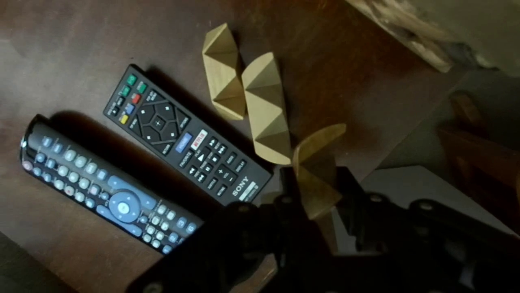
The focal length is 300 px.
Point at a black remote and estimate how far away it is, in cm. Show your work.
Position in the image: (143, 109)
Opposite edges: (116, 87), (254, 196)
Apparent size = sqrt((254 - 116)^2 + (196 - 87)^2) = 176 px
True size: about 12.7 cm
Distance from the camera = focal length * true size / apparent size = 300 * 12.7 / 176 = 21.6 cm
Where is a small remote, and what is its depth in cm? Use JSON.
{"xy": [58, 162], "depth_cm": 23.0}
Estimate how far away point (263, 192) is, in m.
0.231
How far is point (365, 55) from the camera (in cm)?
20.3
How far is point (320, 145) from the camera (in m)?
0.160
